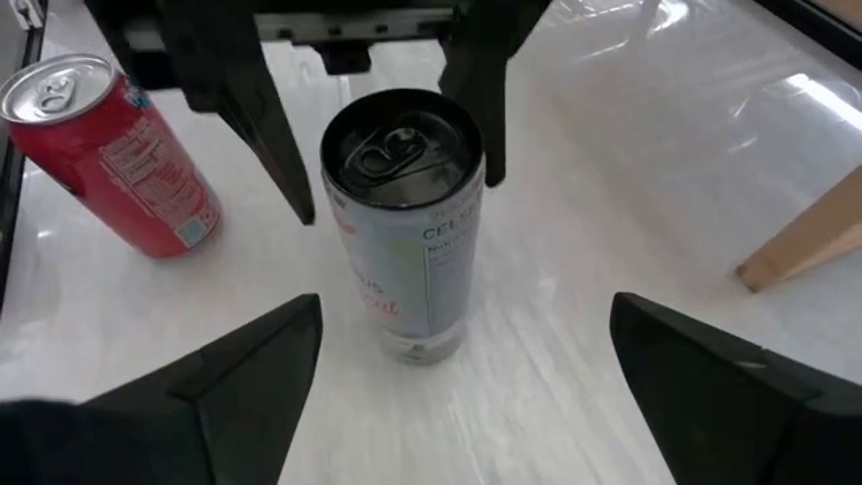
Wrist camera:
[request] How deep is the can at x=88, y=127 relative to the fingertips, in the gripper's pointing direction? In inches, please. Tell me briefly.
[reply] 4.9 inches along the approach axis.
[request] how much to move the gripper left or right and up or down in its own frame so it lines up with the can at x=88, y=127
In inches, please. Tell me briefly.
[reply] The gripper should go 7.1 inches left and 1.3 inches up.
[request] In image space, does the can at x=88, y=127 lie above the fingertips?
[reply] Yes.
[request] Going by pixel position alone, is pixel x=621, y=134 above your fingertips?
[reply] Yes.
